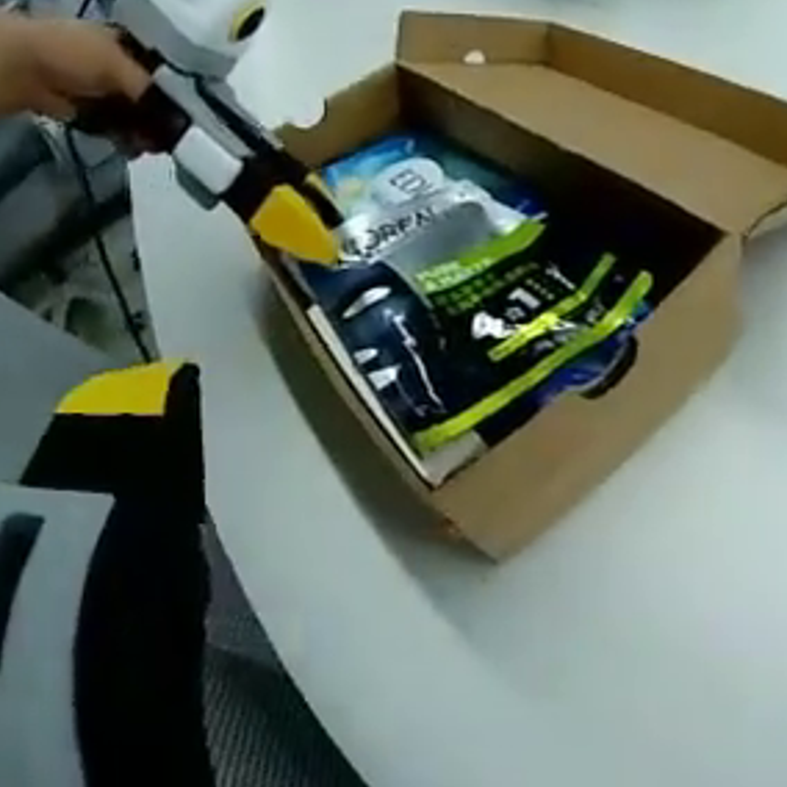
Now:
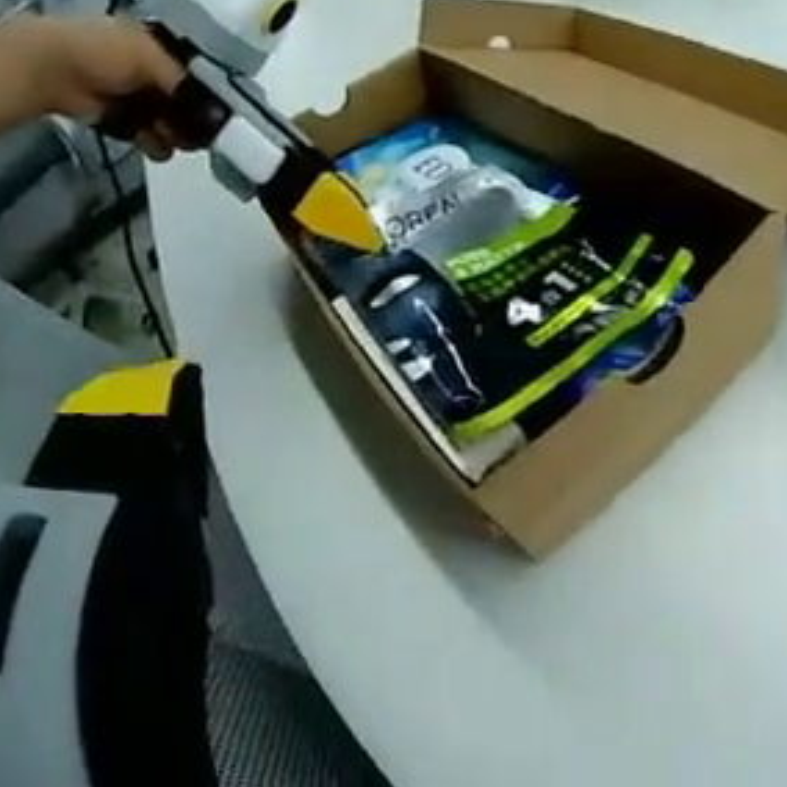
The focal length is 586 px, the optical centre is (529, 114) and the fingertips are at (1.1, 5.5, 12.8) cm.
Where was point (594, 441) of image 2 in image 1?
[551, 452]
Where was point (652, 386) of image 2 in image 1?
[606, 401]
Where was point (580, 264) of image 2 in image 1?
[545, 282]
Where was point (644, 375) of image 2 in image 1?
[598, 391]
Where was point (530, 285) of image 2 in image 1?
[496, 301]
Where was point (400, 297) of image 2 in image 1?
[371, 308]
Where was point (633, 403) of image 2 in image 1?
[588, 417]
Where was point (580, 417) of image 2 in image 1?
[536, 428]
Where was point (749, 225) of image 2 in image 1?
[705, 247]
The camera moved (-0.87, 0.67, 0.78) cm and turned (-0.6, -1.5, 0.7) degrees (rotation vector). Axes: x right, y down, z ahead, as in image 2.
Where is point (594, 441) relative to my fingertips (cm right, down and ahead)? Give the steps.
Match in image 1: (551, 452)
Lens distortion: too large to triangulate
Estimated depth ≈ 17.2 cm
Right of the camera ≈ 2.1 cm
Down from the camera ≈ 10.9 cm
Offset = (right, down, depth) - fingertips = (2.1, 10.9, 17.2) - (1.1, 5.5, 12.8) = (1.0, 5.4, 4.4) cm
Would closing now pinch that exact spot? no
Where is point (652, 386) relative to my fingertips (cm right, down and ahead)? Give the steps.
Match in image 1: (606, 401)
Lens distortion: too large to triangulate
Estimated depth ≈ 18.3 cm
Right of the camera ≈ 4.2 cm
Down from the camera ≈ 9.4 cm
Offset = (right, down, depth) - fingertips = (4.2, 9.4, 18.3) - (1.1, 5.5, 12.8) = (3.1, 3.9, 5.5) cm
Would closing now pinch that exact spot? no
